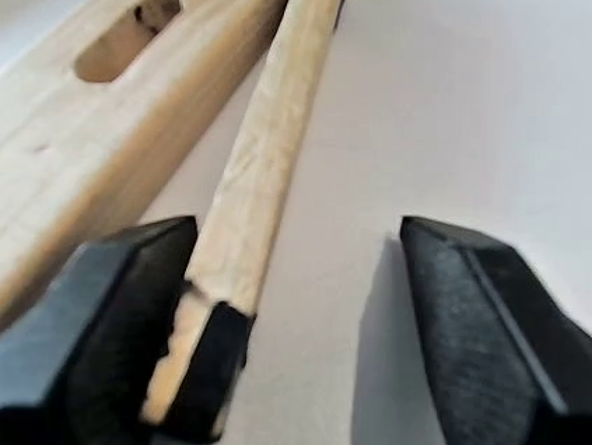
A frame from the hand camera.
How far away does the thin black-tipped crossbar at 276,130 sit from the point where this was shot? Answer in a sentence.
From where the picture was taken, the thin black-tipped crossbar at 276,130 is about 0.086 m away.
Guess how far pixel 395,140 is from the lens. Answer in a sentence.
The picture puts pixel 395,140 at a depth of 0.109 m.
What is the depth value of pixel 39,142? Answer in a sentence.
In this image, the depth of pixel 39,142 is roughly 0.081 m.
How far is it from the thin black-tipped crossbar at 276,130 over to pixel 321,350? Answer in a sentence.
From the thin black-tipped crossbar at 276,130 to pixel 321,350 it is 0.045 m.
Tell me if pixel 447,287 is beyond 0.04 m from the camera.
Yes
